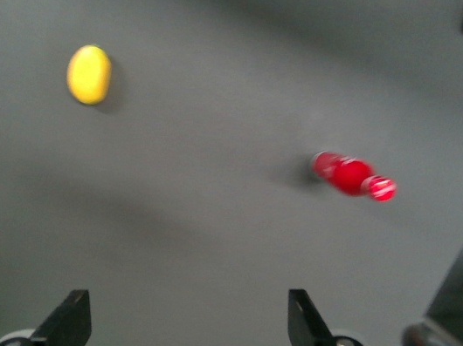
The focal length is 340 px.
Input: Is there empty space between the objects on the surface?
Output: Yes, there is clear empty space between them.
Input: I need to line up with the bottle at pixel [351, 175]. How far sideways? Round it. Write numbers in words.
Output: right seven inches
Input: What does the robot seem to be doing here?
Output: Getting ready to pick something up
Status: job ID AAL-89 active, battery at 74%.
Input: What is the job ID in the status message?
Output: The job ID is AAL-89.
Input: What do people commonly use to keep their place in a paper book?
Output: A bookmark
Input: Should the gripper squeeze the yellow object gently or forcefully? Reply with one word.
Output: Gently
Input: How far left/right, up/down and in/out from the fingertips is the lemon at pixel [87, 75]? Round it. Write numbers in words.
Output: left six inches, up six inches and forward fourteen inches
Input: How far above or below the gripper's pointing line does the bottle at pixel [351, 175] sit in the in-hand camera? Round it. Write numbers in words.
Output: up one inch
